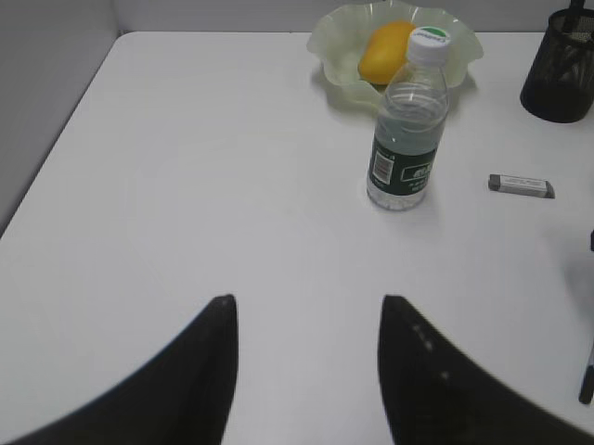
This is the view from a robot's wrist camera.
In the image from the wrist camera, what shift lines the gripper up on the bottle at pixel 413,110, in millimetres?
90 mm to the right, then 15 mm up
Distance of the eraser at pixel 499,183 from the gripper fingertips, in millimetres?
402 mm
I want to know how far the bottle at pixel 413,110 is from the camera. I need it in millimetres.
371 mm
